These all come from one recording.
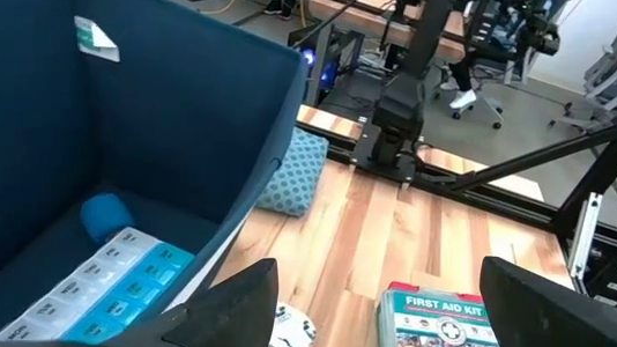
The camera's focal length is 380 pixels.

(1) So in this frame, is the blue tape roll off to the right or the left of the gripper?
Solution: left
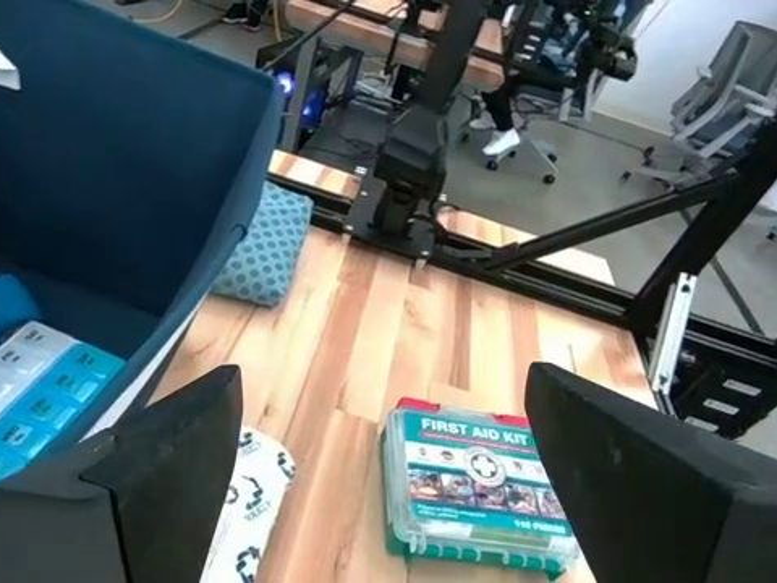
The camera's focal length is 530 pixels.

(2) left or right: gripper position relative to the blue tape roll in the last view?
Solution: right
